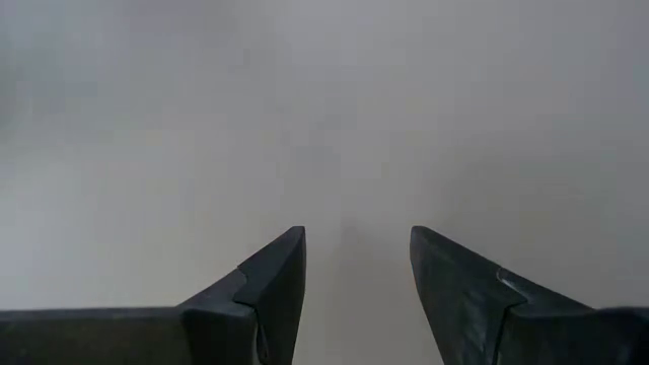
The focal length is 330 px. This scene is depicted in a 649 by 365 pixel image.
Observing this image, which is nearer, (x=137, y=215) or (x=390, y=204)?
(x=390, y=204)

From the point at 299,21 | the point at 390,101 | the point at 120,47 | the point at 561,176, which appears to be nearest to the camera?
the point at 561,176

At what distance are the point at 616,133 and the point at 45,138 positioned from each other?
11.60 inches

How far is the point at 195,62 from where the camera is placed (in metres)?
0.187

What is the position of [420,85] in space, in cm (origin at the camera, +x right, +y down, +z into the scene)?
(4.3, -4.7, 15.3)

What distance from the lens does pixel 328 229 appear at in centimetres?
14.5

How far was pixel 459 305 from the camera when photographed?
2.92 inches

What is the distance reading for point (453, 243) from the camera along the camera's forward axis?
0.090 metres

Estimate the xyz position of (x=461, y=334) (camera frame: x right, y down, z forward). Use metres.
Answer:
(0.030, 0.034, 0.074)

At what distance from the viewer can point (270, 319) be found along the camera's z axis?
0.219ft

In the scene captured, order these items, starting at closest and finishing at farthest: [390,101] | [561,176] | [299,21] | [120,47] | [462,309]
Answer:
[462,309] → [561,176] → [390,101] → [299,21] → [120,47]

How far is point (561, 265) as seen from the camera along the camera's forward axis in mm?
122

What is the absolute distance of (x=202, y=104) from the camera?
178mm

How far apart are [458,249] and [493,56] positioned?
0.107m

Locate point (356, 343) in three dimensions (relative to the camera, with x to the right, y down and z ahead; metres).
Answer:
(0.012, 0.063, 0.130)

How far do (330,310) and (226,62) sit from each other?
14.1 cm

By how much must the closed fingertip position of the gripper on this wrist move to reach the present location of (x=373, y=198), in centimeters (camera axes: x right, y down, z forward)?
(1.0, -1.4, 3.5)

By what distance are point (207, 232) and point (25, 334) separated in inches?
4.86

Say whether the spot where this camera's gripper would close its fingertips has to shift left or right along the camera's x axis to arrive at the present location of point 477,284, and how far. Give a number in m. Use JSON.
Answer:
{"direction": "right", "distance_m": 0.021}

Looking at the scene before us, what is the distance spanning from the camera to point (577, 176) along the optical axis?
129mm

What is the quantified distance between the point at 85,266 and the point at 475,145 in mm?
199

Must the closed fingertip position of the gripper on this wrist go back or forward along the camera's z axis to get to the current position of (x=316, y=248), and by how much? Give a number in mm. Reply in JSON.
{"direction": "forward", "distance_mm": 34}

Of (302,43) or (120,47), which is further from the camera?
(120,47)

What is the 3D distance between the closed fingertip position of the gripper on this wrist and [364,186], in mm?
42

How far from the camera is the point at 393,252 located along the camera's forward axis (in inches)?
5.36

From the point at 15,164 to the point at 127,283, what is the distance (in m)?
0.115

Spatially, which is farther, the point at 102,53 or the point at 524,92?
the point at 102,53
